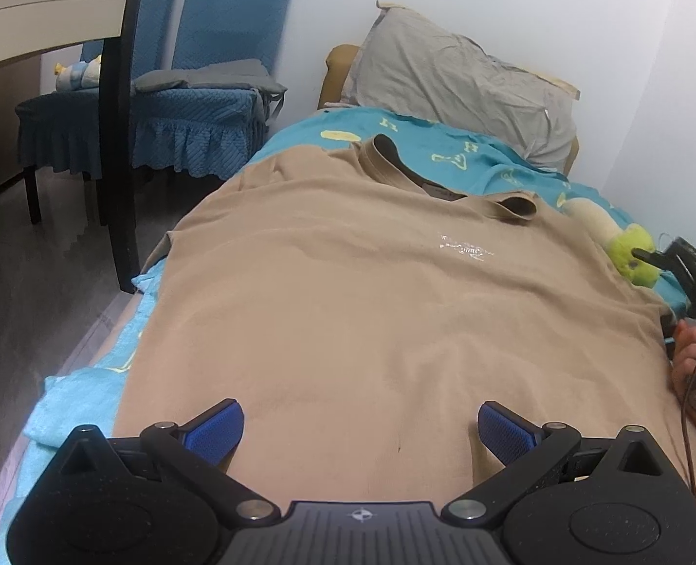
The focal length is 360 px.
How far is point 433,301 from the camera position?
0.234 meters

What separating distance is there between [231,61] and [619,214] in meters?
1.308

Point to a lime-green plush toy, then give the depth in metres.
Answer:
(623,247), 0.411 metres

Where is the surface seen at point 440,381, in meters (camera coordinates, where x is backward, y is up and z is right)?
(-0.182, -0.052, 0.049)

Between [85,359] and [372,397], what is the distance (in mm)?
685

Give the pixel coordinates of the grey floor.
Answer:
[33, 289]

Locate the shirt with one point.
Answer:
(358, 289)

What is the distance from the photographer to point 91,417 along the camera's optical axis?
132 mm

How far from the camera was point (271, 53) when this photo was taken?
1003mm

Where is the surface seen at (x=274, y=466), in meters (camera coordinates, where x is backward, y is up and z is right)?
(-0.130, -0.073, -0.030)

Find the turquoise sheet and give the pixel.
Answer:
(461, 153)

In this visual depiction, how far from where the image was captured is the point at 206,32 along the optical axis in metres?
0.921

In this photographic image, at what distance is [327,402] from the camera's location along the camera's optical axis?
0.160 metres

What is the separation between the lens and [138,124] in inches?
29.24

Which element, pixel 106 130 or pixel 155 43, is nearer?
pixel 106 130

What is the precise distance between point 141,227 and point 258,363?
1003 mm

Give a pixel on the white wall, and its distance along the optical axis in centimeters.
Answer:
[626, 76], 87.6 centimeters

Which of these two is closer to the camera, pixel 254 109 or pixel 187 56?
pixel 254 109

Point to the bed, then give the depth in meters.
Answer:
(82, 406), 0.135 meters

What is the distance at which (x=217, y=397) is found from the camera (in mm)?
150

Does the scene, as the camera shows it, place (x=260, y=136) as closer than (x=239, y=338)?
No

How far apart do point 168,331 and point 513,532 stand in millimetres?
177

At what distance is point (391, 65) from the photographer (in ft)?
2.731
